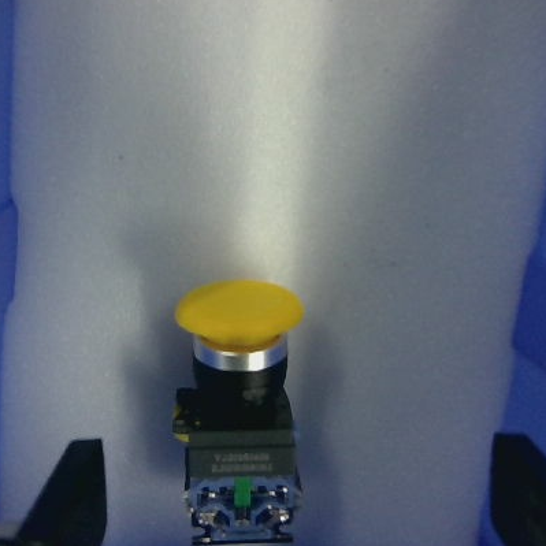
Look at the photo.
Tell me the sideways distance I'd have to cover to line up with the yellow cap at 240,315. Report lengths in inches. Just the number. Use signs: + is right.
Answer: -0.6
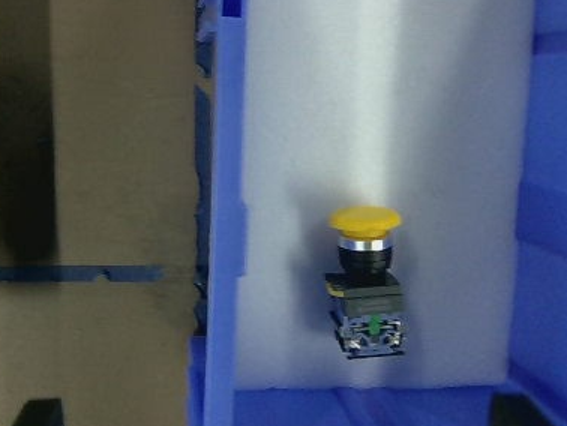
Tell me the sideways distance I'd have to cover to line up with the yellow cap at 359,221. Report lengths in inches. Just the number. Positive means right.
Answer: 2.4
